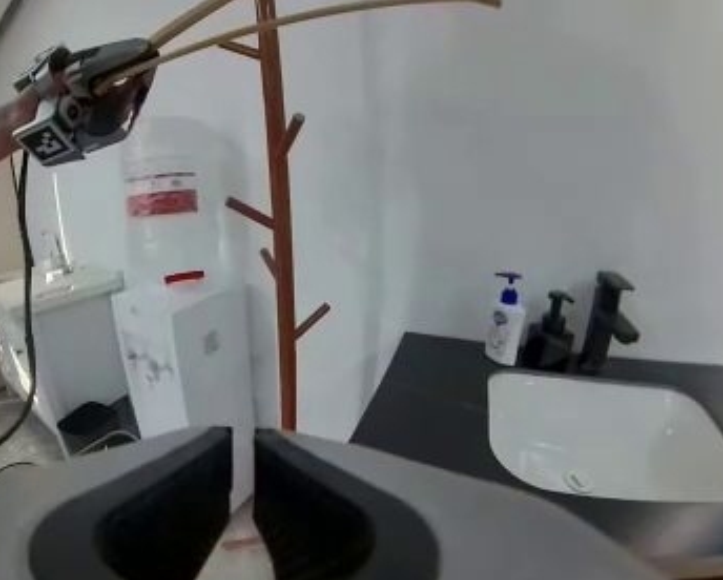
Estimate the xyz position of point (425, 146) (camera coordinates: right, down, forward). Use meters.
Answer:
(0.146, -0.296, 0.660)

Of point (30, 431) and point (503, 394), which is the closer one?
point (503, 394)

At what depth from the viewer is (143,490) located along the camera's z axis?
2.12 inches

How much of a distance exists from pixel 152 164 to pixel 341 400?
828mm

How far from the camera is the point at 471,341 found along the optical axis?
0.711 meters

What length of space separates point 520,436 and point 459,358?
0.733ft

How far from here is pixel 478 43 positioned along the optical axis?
564 mm

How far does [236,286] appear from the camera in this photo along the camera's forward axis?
86.2 centimetres

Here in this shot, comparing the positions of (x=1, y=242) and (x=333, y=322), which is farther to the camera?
(x=1, y=242)

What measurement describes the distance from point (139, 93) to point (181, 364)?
630 mm

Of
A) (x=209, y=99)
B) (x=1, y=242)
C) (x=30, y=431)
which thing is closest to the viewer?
(x=209, y=99)

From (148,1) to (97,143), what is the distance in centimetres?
105.6

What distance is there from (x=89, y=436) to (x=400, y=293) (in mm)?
1222

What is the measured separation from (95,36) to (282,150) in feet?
4.438

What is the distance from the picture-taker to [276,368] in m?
0.956

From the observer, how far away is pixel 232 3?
642 mm

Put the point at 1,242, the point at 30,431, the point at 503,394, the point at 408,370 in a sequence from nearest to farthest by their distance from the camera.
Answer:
the point at 503,394, the point at 408,370, the point at 30,431, the point at 1,242

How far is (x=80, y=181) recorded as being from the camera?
1069 mm

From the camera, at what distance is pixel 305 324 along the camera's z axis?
615 mm

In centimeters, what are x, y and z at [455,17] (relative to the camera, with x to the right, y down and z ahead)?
(23.4, -54.0, 55.5)

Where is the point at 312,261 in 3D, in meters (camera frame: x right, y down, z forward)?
(-0.124, -0.073, 0.815)

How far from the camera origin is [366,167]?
706mm

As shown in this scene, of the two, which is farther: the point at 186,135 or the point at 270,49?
the point at 186,135
